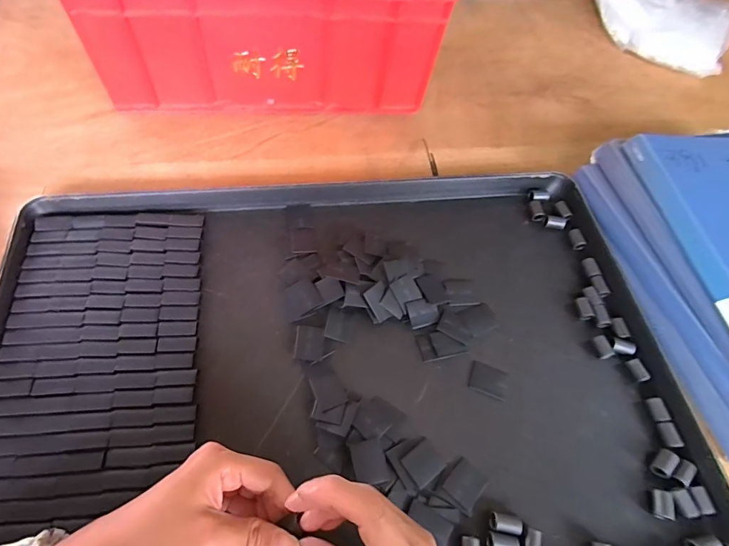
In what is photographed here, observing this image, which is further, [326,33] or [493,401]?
[326,33]

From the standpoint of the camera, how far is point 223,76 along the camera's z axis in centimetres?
47.4

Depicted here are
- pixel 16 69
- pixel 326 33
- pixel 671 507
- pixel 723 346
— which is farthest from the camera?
pixel 16 69

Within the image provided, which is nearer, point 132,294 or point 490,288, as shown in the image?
point 132,294

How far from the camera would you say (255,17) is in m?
0.427

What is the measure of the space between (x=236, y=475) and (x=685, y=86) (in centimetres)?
76.3

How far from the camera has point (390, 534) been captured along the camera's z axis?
21.4 cm

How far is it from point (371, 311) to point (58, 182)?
37.3 cm

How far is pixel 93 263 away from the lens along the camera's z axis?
374 millimetres

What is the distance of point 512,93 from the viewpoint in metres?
0.596

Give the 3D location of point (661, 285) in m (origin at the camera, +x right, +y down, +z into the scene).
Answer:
(0.286, 0.013, 0.428)

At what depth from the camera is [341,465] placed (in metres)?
0.331

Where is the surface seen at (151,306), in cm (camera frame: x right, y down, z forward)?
(-19.5, 3.1, 36.1)

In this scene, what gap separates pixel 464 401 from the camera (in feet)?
1.211

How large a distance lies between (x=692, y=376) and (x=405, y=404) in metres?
0.270

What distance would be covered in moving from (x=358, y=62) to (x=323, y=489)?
44.2 centimetres

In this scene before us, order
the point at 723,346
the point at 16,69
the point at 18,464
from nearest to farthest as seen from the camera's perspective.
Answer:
the point at 18,464
the point at 723,346
the point at 16,69

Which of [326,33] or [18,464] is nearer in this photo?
[18,464]

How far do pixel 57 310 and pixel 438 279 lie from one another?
358 millimetres

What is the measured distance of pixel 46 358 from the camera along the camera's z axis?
0.324 metres

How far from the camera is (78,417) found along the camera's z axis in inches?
12.10

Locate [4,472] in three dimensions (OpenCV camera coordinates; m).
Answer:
(-0.270, 0.149, 0.282)

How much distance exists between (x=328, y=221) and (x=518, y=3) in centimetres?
55.6
